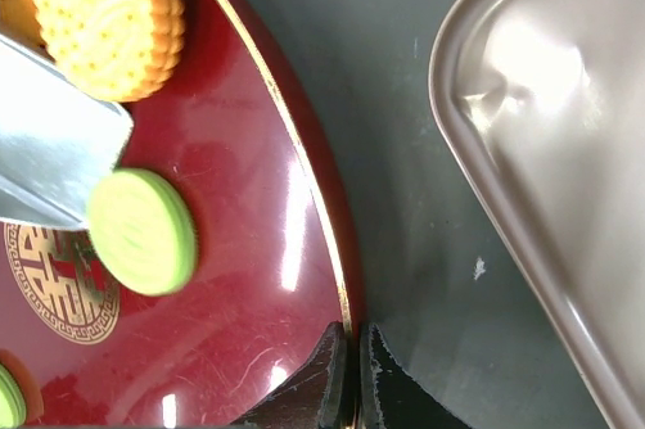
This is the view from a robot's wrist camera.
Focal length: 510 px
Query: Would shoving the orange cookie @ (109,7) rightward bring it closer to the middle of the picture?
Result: Yes.
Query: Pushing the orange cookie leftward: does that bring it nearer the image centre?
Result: No.
